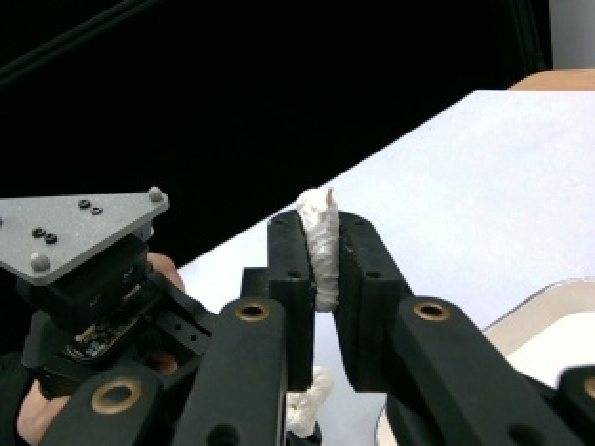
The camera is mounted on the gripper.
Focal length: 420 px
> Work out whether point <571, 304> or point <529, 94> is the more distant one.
point <529, 94>
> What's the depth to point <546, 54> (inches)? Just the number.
45.1
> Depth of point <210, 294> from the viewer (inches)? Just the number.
16.6
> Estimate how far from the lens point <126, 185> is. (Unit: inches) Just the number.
37.9
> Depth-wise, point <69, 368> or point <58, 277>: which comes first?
point <58, 277>
